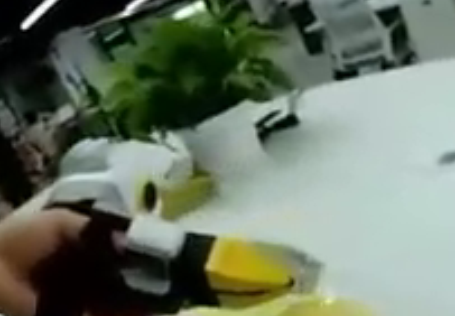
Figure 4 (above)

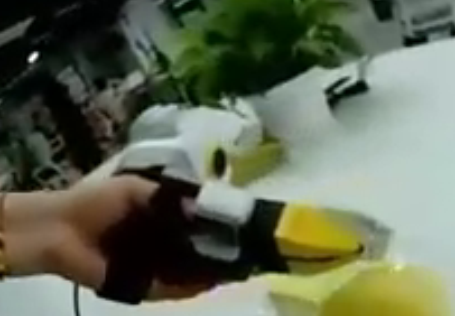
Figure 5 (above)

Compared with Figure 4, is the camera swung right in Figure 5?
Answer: no
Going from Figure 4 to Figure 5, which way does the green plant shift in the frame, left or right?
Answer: right
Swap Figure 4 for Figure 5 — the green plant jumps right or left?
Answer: right
